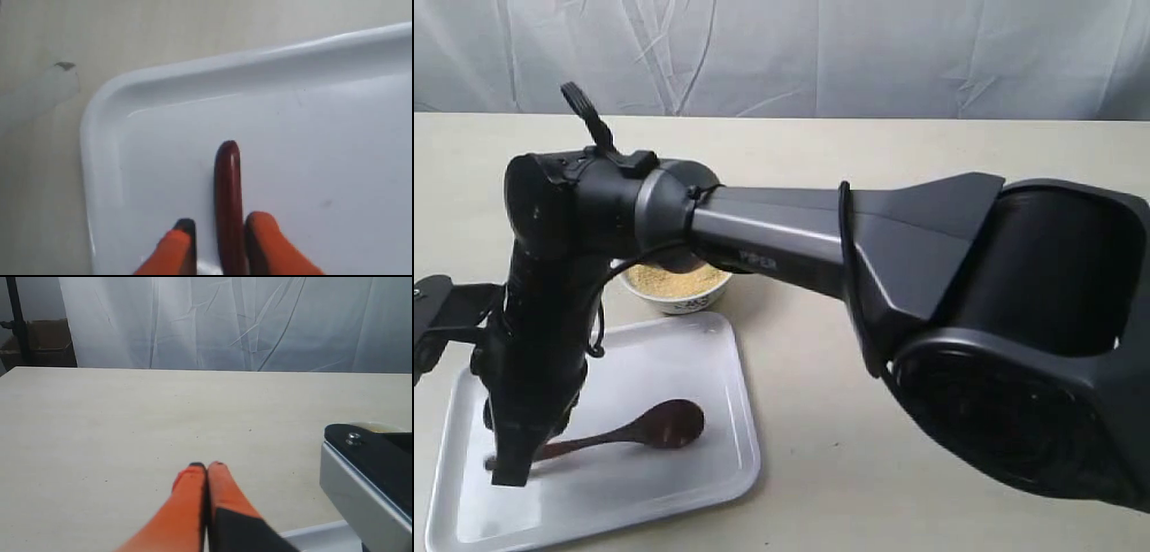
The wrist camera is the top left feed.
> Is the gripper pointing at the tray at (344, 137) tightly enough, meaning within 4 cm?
No.
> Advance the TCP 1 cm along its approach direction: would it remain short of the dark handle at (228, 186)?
Yes.
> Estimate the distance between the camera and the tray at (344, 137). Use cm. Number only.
15.7
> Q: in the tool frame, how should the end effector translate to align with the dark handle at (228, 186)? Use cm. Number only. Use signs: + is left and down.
-0.3, -0.9
